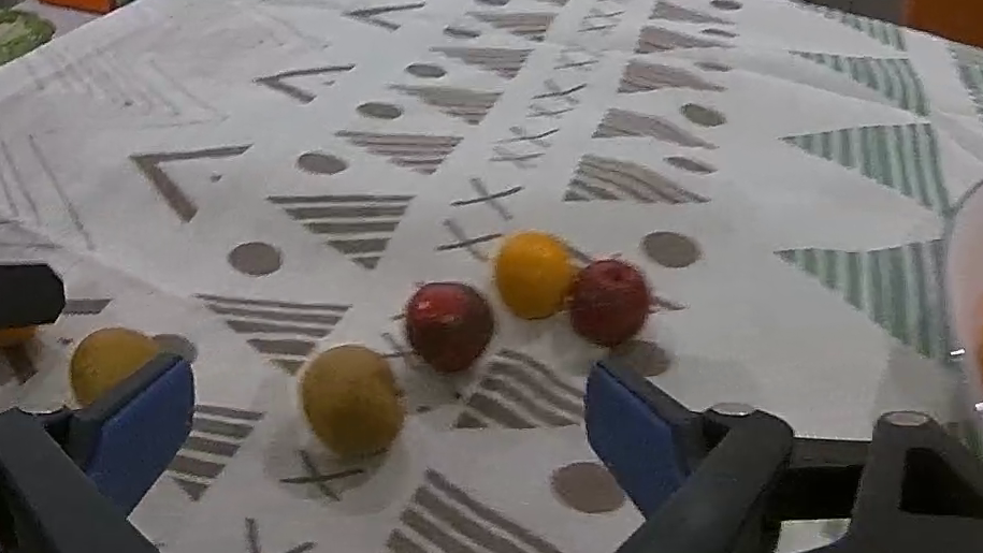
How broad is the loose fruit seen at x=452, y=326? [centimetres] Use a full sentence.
The true width of the loose fruit seen at x=452, y=326 is 2.5 cm.

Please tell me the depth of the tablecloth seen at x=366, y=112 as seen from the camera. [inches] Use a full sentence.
In camera coordinates, the tablecloth seen at x=366, y=112 has a depth of 13.1 in.

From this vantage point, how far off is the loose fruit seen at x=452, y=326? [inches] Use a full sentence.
The estimated depth of the loose fruit seen at x=452, y=326 from the camera is 8.2 in.

